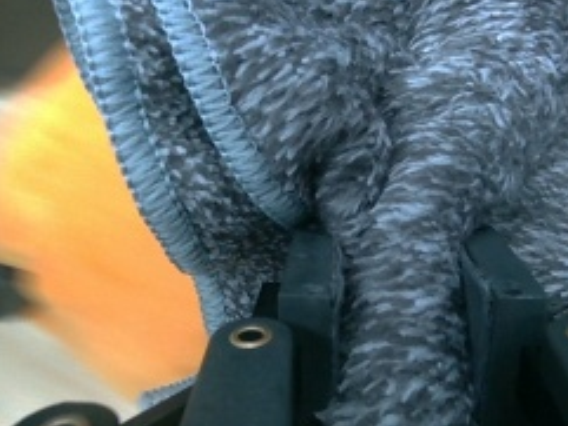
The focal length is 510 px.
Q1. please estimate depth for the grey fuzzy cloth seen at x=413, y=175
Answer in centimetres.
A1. approximately 8.8 cm

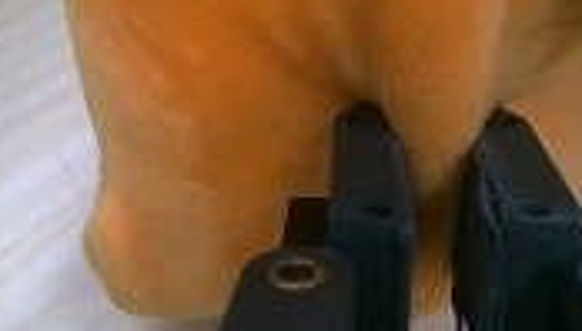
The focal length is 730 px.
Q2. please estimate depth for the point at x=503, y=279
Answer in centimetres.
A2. approximately 7.5 cm

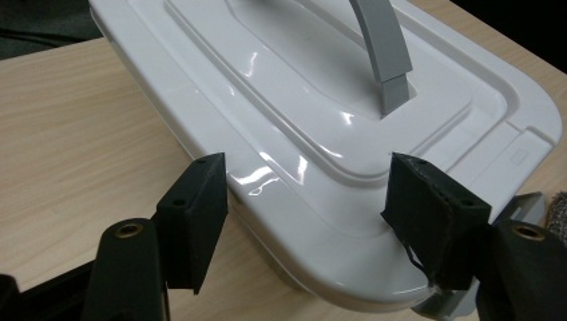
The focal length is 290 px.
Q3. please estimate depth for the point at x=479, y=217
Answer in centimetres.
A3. approximately 6.8 cm

